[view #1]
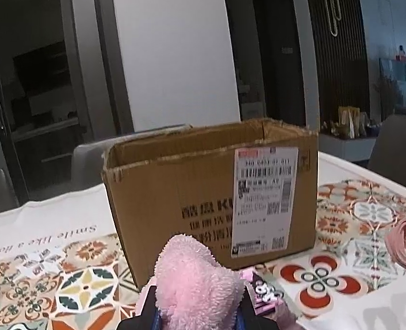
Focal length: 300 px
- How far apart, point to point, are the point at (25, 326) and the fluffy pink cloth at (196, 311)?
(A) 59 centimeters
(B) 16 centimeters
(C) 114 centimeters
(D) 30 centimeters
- D
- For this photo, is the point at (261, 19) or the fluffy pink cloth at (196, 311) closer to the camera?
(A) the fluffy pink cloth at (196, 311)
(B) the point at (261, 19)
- A
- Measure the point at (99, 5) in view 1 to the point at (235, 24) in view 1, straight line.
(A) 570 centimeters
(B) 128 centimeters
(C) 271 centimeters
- C
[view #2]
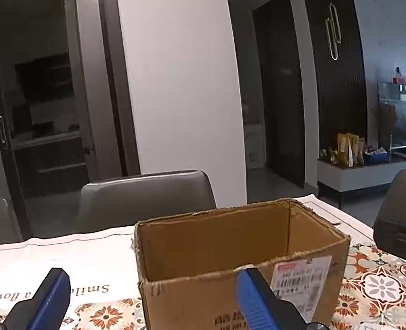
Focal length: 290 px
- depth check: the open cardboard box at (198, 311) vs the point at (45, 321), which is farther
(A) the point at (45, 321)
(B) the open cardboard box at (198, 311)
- B
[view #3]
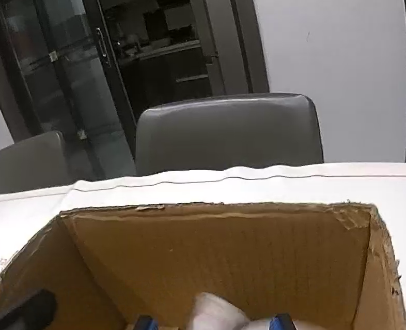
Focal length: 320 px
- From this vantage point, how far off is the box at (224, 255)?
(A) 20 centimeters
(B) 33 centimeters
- A
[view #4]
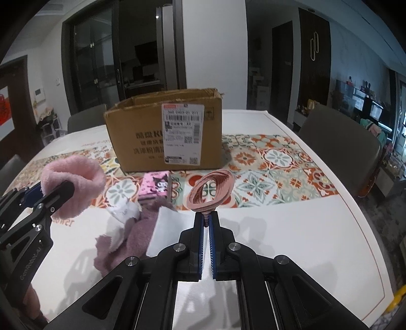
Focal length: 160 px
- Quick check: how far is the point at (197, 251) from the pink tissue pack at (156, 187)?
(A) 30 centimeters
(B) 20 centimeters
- B
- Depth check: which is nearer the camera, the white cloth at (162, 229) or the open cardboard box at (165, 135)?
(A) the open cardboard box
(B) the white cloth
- B
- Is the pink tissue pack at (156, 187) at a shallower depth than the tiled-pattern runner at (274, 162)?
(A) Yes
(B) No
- A
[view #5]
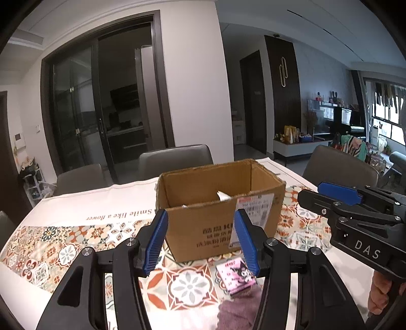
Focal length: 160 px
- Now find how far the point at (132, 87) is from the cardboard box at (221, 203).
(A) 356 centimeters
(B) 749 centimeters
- A
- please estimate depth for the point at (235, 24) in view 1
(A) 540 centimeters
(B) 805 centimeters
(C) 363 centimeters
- C
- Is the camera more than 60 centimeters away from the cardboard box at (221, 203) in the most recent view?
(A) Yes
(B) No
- B
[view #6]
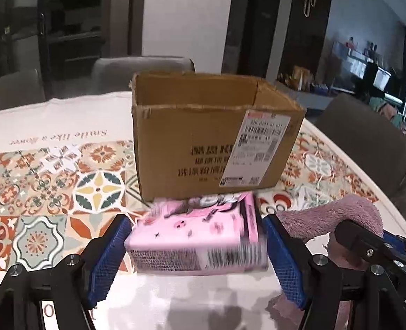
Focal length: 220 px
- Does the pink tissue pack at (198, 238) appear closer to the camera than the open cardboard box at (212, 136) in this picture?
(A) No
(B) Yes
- B
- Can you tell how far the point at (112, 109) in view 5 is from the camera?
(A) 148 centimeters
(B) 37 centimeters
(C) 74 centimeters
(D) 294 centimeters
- D
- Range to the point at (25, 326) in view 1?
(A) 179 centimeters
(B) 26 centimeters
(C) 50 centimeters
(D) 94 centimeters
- B
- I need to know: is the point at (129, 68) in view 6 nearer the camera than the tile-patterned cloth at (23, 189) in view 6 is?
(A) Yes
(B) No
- B
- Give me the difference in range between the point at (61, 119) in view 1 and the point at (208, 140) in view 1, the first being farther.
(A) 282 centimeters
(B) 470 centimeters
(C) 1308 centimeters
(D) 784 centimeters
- A
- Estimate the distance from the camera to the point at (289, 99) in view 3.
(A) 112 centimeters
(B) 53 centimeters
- B
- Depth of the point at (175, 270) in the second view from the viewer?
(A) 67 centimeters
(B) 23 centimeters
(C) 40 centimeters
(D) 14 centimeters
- C
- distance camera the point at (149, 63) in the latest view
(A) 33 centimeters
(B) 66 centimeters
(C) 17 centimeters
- B
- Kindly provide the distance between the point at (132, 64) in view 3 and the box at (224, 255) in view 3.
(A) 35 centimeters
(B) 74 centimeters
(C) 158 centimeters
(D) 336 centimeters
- D
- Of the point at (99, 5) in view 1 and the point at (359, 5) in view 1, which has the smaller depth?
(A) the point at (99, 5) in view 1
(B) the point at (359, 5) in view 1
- A
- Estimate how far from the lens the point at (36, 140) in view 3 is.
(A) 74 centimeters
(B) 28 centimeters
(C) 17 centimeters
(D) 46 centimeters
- A
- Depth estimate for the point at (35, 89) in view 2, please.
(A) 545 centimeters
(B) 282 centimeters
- B
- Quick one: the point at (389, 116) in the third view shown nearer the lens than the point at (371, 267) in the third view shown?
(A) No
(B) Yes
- A
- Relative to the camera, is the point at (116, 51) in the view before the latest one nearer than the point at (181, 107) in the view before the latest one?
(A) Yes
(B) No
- B
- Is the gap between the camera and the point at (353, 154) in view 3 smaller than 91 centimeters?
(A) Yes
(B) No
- B
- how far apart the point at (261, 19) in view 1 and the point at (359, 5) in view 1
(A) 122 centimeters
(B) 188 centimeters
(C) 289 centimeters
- A
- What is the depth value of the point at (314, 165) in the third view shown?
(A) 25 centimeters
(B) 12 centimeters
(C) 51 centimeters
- C
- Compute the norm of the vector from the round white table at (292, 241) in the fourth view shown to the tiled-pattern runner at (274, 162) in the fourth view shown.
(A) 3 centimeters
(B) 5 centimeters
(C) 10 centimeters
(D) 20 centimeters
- D
